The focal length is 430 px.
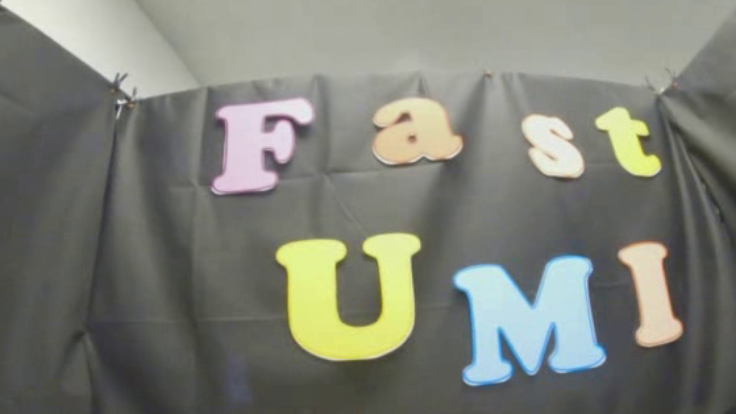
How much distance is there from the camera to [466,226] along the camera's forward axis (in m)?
1.071

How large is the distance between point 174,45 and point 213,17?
0.486m

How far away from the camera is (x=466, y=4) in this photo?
97.40 inches

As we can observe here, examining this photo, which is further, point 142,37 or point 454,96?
point 142,37

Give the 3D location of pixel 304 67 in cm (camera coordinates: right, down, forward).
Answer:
(-47.1, -129.3, 322.1)

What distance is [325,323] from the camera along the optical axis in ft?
3.133

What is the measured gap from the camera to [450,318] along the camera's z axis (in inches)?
37.77

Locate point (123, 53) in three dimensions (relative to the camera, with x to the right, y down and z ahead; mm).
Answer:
(-1460, -1171, 2161)

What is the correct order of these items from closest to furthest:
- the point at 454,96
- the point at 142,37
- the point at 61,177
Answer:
the point at 61,177, the point at 454,96, the point at 142,37

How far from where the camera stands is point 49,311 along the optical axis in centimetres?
80.9

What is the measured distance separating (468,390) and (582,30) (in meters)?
2.700

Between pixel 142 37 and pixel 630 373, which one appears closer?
pixel 630 373

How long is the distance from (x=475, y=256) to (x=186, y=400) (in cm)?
83.8

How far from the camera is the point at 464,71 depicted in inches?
53.78

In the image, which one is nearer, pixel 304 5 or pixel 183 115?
pixel 183 115

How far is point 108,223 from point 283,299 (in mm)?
626

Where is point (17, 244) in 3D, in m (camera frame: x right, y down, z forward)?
(-0.849, 0.064, 0.765)

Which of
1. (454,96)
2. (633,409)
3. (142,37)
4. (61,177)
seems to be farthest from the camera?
(142,37)

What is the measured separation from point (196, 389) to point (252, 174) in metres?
0.697

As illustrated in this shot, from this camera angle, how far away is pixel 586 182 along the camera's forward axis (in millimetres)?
1115

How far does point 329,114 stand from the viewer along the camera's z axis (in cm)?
129.6

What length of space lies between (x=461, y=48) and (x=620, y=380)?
269.2 centimetres

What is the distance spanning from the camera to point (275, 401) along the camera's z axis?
87.2 cm
